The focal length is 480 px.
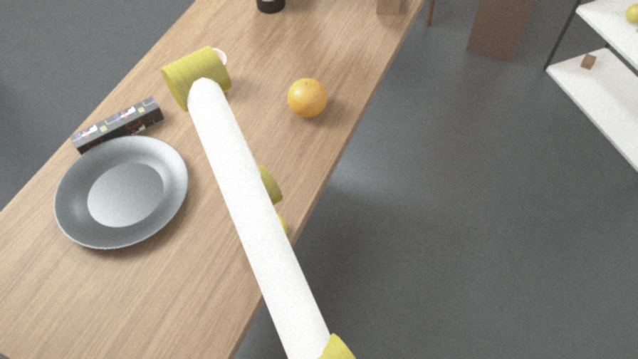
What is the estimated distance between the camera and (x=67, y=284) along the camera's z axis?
862mm

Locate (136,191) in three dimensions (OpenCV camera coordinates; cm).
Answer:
(-36.3, 2.3, 96.0)

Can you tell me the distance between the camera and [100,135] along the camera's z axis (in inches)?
39.06

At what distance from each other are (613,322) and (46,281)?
1.59 metres

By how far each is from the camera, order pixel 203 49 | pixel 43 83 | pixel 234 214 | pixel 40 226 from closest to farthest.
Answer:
pixel 234 214 < pixel 203 49 < pixel 40 226 < pixel 43 83

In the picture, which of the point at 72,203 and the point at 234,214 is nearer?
the point at 234,214

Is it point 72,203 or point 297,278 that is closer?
point 297,278

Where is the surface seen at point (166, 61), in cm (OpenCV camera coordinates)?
(-36.8, -28.4, 116.3)

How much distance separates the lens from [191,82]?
63.2cm

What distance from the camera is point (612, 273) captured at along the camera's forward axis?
5.305 feet

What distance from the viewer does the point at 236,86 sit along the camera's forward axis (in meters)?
1.11

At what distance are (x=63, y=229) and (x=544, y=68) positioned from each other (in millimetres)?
1994

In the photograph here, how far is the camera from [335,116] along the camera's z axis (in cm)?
105.5

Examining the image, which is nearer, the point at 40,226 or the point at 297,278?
the point at 297,278

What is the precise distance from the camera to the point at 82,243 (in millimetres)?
877

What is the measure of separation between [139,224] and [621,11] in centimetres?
189.5

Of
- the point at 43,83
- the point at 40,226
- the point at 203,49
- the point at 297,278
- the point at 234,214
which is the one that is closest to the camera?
the point at 297,278

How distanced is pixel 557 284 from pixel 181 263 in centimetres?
128.1

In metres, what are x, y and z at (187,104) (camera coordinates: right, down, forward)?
(-0.175, -0.100, 0.642)

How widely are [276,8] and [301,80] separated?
1.079ft

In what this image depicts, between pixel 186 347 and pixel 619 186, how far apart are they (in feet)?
5.54

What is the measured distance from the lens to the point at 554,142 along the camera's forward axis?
6.288ft

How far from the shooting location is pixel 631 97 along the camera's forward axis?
6.601 feet
